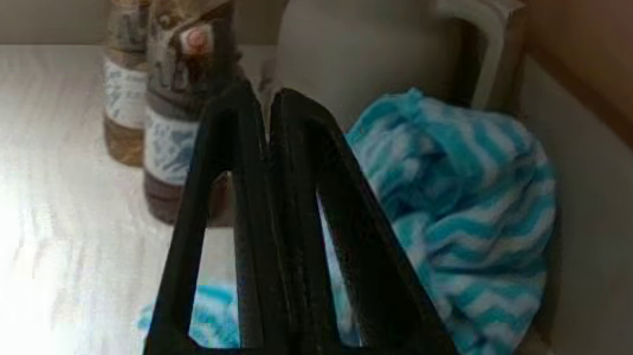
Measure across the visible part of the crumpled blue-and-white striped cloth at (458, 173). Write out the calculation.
True size ≈ 15.7 cm
Edge pixels: (415, 90), (533, 315)
Size in the image = √((533 − 415)² + (315 − 90)²) = 254 px
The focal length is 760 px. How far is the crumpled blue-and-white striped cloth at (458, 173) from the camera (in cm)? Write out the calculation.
Depth = focal length × true size ÷ size in the image = 760 × 15.7 ÷ 254 = 47.0 cm
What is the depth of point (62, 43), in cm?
83.1
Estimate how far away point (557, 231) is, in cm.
48.8
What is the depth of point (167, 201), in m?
0.57
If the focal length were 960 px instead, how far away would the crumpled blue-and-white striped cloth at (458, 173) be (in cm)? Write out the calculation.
Depth = focal length × true size ÷ size in the image = 960 × 15.7 ÷ 254 = 59.3 cm
